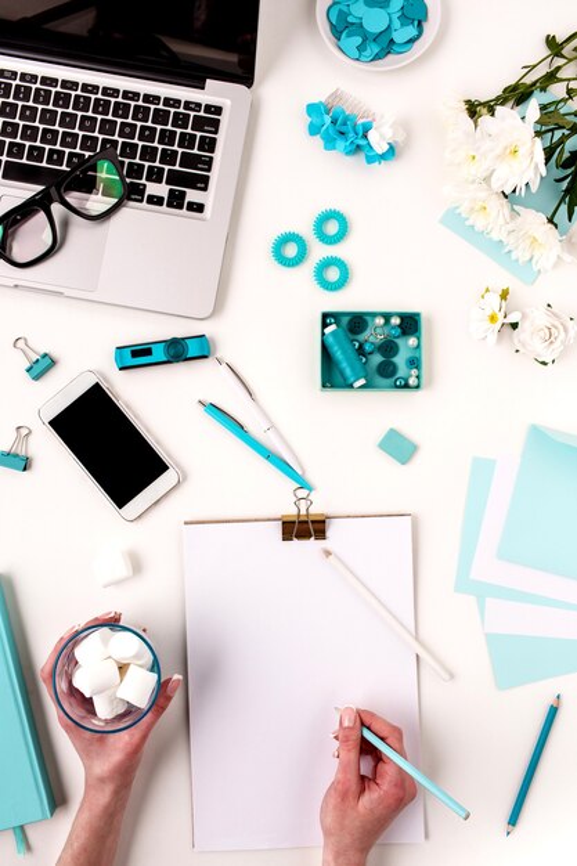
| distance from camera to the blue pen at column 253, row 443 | 114 cm. |
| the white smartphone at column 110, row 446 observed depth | 114 cm. |
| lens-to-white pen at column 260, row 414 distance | 115 cm. |
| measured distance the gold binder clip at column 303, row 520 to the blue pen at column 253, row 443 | 8 cm. |
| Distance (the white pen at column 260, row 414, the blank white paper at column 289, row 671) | 24 cm. |
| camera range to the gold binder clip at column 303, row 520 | 114 cm. |
